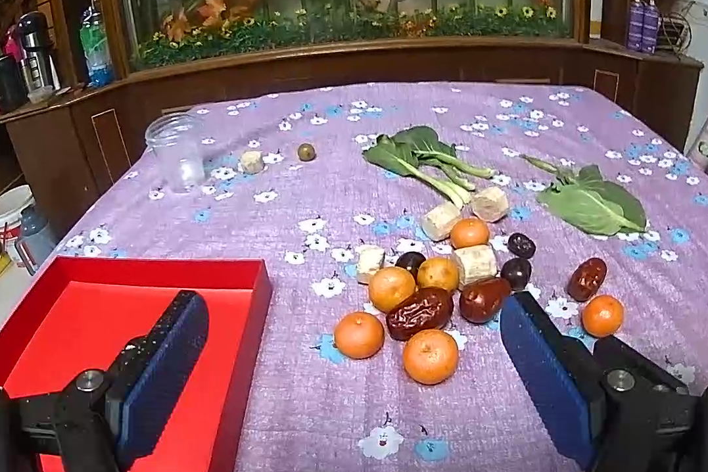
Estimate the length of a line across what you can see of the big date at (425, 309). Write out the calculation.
Actual size ≈ 5.1 cm
Endpoints: (385, 324), (453, 300)
Size in pixels = sqrt((453 - 385)^2 + (324 - 300)^2) = 72 px
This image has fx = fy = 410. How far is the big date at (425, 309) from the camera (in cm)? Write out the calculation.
Depth = focal length * actual size / size in pixels = 410 * 5.1 / 72 = 29.0 cm
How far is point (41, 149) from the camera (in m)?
1.292
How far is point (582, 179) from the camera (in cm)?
44.7
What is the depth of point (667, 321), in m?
0.244
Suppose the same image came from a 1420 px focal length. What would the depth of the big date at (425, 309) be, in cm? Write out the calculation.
Depth = focal length * actual size / size in pixels = 1420 * 5.1 / 72 = 100.6 cm
